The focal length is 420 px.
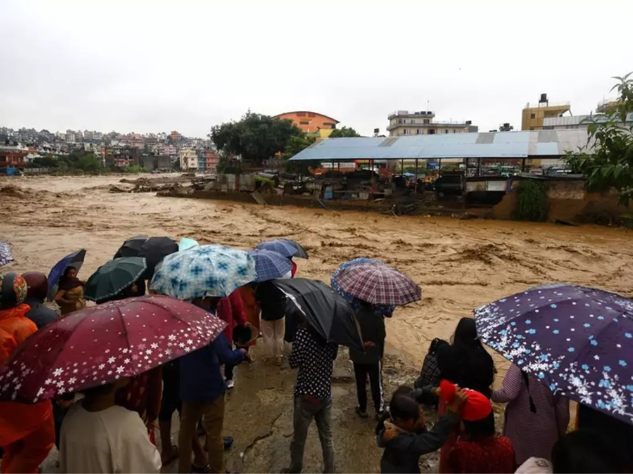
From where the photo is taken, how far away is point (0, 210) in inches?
862

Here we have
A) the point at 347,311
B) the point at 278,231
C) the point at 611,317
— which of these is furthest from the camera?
the point at 278,231

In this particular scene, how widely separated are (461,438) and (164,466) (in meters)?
2.23

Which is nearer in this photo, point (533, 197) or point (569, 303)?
point (569, 303)

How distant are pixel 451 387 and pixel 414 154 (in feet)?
62.3

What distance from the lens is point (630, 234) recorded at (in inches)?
574

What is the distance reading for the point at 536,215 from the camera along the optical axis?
17113 millimetres

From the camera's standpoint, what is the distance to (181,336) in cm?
205

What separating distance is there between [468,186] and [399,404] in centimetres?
1769

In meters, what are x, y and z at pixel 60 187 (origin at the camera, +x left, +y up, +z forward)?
(23.29, 4.51, 39.12)

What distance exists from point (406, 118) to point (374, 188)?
2471 inches

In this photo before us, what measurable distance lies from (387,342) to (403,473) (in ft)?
12.1

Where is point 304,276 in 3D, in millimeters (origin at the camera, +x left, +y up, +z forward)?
(279, -942, 10079)

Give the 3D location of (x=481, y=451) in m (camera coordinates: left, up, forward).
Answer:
(-0.87, -1.13, 2.18)

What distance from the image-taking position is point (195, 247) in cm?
379

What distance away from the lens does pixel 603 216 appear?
16.1 metres

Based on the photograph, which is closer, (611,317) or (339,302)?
(611,317)

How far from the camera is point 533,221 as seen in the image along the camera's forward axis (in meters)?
17.2

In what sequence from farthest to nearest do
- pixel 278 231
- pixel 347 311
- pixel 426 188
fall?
pixel 426 188, pixel 278 231, pixel 347 311

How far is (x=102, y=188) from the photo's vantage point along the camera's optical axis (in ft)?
116

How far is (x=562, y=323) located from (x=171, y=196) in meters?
28.5

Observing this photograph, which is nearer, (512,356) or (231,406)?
(512,356)

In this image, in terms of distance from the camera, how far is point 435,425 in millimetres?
2171
